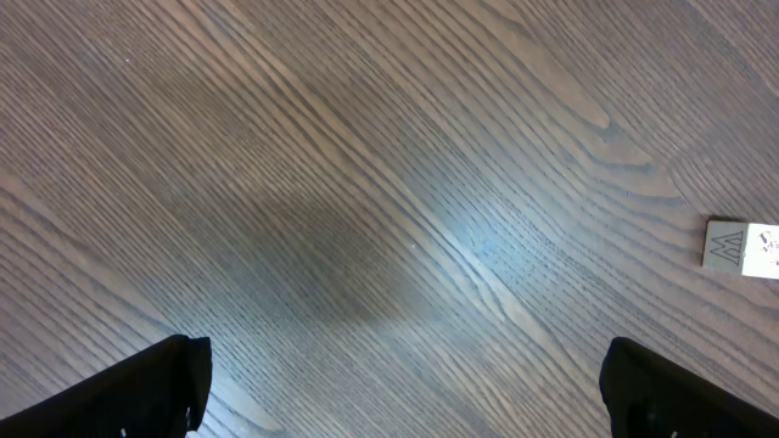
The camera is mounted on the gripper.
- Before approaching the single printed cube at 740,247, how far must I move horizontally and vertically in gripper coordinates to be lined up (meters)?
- right 0.206 meters, then down 0.043 meters
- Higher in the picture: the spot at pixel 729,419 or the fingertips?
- the fingertips
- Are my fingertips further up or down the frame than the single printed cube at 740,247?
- down
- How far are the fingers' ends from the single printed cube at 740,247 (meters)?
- ~0.246 meters
